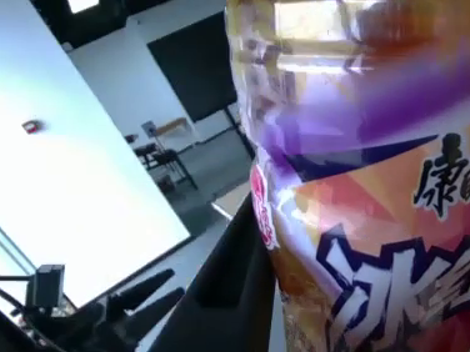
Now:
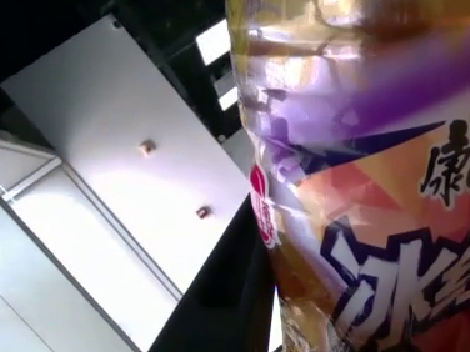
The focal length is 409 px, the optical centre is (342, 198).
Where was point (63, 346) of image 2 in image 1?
out of view
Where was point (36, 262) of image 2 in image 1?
out of view
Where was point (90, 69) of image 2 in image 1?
out of view
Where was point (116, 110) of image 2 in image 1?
out of view
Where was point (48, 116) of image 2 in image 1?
out of view
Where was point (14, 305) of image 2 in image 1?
out of view
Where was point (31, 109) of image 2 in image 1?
out of view
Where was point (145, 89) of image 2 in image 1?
out of view
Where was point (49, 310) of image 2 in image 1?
out of view
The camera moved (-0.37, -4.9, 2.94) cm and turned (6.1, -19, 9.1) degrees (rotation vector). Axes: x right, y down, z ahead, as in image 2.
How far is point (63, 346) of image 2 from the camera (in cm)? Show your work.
Same point in image 1: out of view, so can't triangulate
Estimated depth ~ 169.7 cm
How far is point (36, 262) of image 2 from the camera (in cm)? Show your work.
Same point in image 1: out of view, so can't triangulate
Estimated depth ~ 169.6 cm
